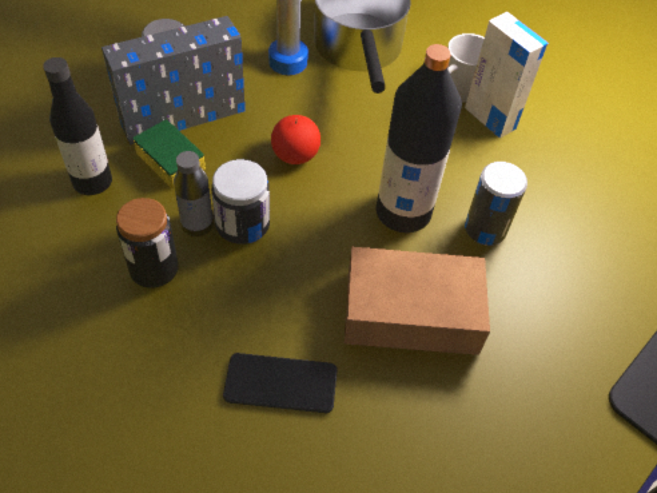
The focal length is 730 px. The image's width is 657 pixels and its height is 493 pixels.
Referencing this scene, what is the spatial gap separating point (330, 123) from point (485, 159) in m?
0.267

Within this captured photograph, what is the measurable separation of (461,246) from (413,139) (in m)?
0.225

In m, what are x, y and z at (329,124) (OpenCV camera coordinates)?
(0.001, -0.206, 1.232)

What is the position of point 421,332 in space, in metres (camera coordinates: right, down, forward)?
(0.121, 0.111, 0.954)

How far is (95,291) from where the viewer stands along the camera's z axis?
102.2 cm

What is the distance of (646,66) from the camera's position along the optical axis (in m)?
1.366

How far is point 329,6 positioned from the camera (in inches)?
53.70

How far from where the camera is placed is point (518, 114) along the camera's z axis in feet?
3.979

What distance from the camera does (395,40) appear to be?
1289 millimetres

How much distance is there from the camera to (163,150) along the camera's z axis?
1.130m

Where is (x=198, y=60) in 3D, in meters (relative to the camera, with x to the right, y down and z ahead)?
(-0.198, -0.283, 1.110)

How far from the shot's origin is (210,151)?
1.183 meters

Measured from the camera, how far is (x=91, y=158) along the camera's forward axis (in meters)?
1.060

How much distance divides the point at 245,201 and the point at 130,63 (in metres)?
0.277

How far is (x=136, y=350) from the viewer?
974 mm

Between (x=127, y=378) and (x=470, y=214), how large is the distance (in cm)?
53.5

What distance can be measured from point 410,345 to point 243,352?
8.83 inches

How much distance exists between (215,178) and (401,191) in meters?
0.262
